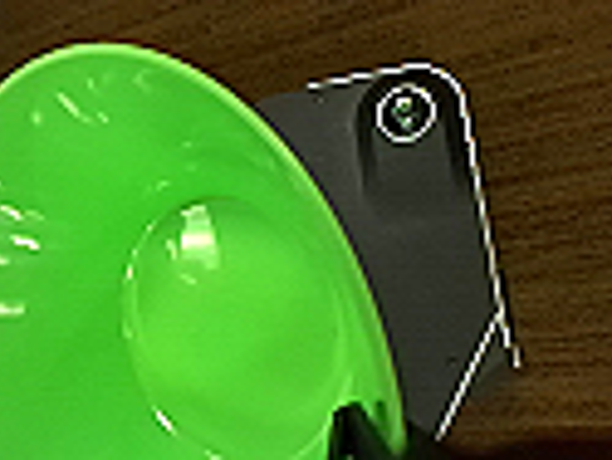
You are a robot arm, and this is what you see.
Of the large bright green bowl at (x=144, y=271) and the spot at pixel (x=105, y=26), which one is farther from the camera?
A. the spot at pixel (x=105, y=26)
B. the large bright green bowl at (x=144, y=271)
A
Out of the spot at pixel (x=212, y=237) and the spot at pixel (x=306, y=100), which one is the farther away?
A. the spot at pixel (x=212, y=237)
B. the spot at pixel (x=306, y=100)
B
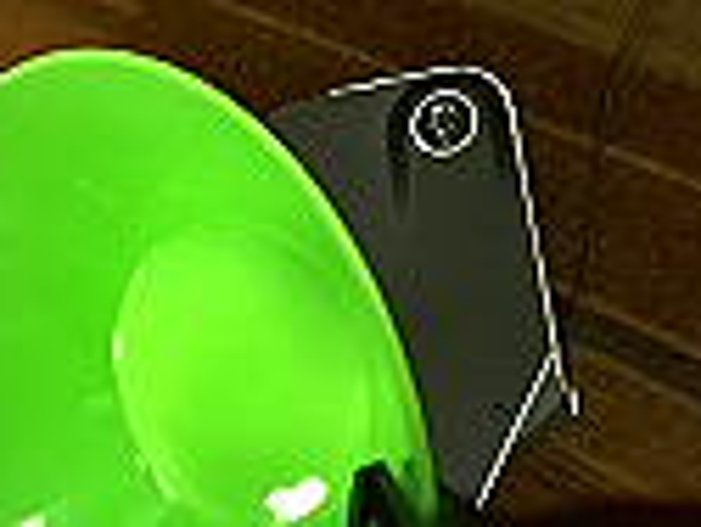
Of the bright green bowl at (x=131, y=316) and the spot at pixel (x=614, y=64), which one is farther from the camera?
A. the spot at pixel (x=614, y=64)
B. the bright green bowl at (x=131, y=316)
A
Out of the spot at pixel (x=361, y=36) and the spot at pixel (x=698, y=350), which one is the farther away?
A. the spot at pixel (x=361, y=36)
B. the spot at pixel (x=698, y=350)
A
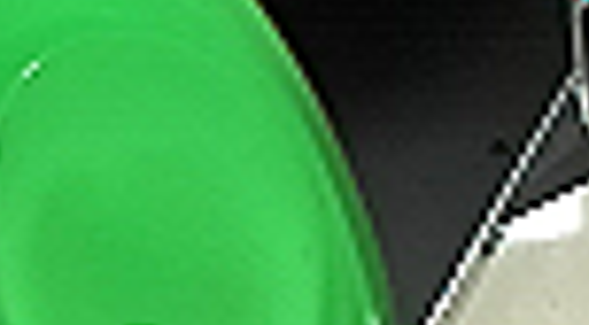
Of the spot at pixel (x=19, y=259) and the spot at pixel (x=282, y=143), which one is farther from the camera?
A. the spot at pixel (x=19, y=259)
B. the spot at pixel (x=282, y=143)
A
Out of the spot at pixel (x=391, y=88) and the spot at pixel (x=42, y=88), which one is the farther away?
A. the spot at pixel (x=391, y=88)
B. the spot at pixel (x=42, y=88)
A
